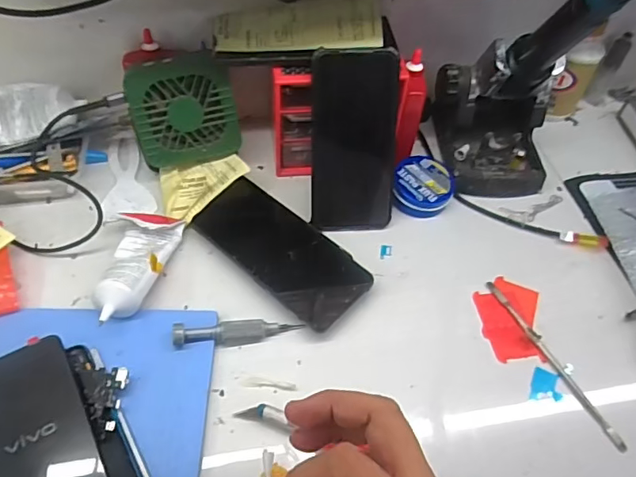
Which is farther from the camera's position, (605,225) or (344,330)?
(605,225)

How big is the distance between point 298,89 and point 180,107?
0.371 feet

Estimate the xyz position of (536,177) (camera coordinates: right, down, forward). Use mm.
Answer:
(226, -64, 527)

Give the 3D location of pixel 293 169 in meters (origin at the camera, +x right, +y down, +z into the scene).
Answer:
(-0.026, -0.073, 0.538)

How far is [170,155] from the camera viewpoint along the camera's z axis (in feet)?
1.643

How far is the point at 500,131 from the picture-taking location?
1.791 feet

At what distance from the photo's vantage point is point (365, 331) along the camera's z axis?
0.431 metres

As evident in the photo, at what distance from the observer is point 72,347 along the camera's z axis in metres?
0.391

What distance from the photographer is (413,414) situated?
1.298 feet

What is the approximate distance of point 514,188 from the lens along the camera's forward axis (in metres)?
0.521

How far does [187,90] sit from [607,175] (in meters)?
0.449

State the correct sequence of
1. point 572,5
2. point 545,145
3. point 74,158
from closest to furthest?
point 572,5
point 74,158
point 545,145

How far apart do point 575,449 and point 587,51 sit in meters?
0.416

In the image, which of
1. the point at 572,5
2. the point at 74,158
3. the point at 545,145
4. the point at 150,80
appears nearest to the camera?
the point at 572,5

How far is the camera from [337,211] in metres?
0.485

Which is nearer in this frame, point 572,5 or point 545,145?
point 572,5

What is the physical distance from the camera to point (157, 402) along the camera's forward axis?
14.77 inches

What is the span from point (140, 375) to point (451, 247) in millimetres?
300

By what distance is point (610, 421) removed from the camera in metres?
0.391

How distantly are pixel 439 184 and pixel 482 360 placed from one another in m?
0.178

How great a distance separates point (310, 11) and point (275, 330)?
0.296 metres

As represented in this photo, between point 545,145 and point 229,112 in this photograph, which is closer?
point 229,112

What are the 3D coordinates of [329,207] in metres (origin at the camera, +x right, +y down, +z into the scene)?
(0.011, -0.030, 0.483)
